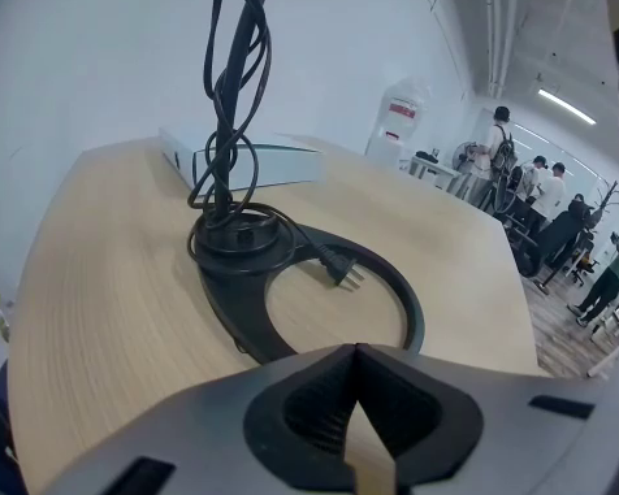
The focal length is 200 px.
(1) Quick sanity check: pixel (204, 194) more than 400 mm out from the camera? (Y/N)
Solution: N
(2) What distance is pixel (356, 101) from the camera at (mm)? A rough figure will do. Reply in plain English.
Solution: The distance between the camera and pixel (356, 101) comes out to 1055 mm.
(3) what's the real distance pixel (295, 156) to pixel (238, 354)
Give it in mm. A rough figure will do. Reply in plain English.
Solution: The vector from pixel (295, 156) to pixel (238, 354) has a length of 305 mm.
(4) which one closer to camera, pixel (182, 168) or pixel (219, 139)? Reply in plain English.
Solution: Looking at pixel (182, 168) and pixel (219, 139), the camera sits closer to pixel (219, 139).
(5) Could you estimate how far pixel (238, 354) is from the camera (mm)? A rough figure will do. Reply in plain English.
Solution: The camera depth at pixel (238, 354) is 115 mm.
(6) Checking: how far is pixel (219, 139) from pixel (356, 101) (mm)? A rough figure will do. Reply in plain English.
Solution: The direct distance between pixel (219, 139) and pixel (356, 101) works out to 1312 mm.
